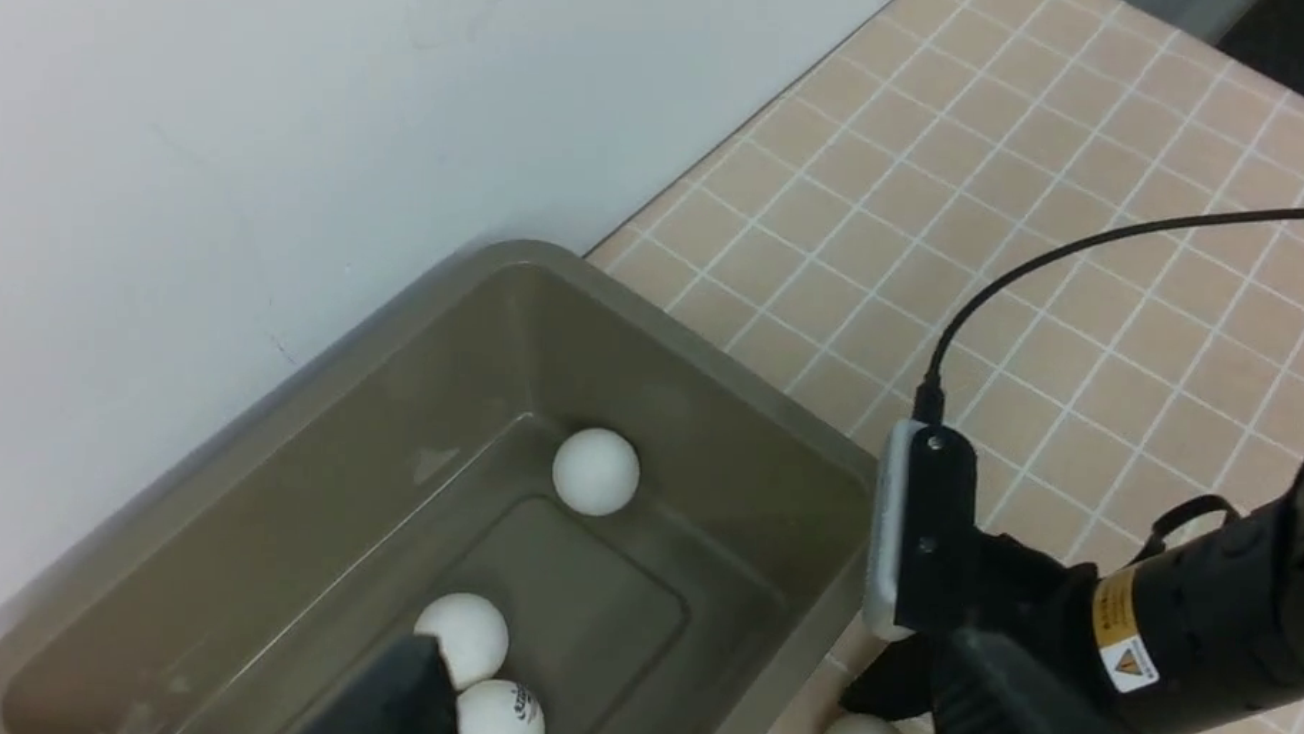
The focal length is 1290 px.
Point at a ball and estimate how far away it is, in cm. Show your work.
Location: (598, 461)
Edges: (565, 441), (627, 503)
Span in the image = sqrt((627 - 565)^2 + (503 - 441)^2) = 88 px
Physical span: about 3.9 cm
Depth = focal length * physical span / span in the image = 1290 * 3.9 / 88 = 57.2 cm
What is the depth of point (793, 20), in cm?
72.9
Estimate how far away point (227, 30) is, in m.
0.396
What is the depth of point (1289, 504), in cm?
38.9
